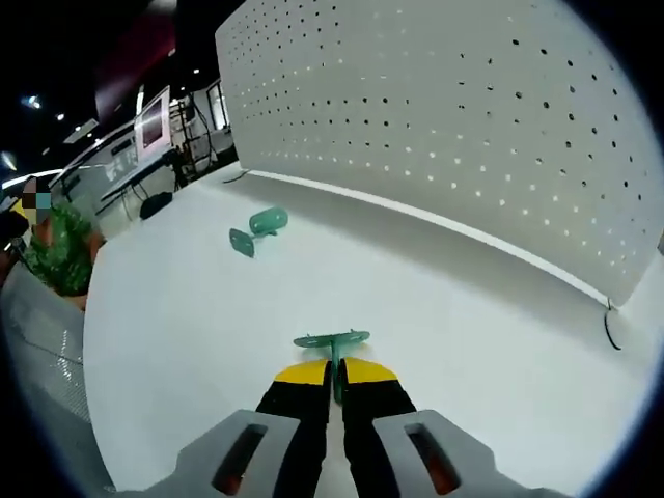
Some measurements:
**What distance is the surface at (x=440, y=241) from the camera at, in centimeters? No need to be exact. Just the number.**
20

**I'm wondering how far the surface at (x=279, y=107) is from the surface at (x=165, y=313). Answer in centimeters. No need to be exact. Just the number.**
31

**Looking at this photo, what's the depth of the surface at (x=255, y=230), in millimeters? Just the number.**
230

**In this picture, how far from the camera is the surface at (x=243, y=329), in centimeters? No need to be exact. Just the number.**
14

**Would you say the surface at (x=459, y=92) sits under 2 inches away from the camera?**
Nope.

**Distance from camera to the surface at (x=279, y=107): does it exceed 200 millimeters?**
Yep.

